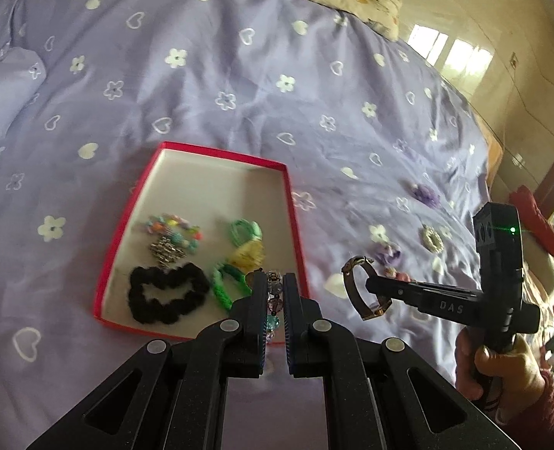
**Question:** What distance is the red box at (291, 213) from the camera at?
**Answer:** 336 millimeters

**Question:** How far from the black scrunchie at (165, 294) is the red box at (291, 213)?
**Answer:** 199 millimeters

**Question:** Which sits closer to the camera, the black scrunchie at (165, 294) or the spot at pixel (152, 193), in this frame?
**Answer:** The black scrunchie at (165, 294)

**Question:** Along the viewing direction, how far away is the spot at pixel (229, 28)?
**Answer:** 341 millimeters

